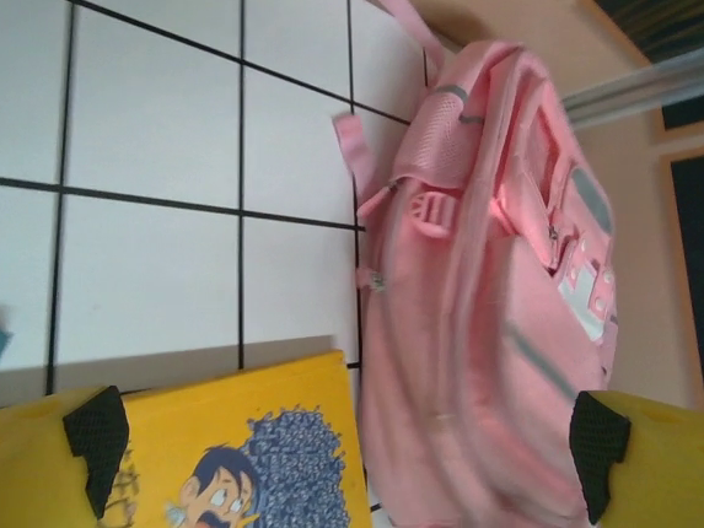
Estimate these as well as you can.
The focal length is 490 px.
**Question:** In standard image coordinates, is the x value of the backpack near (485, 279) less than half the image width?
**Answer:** no

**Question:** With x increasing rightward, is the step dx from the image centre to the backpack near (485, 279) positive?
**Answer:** yes

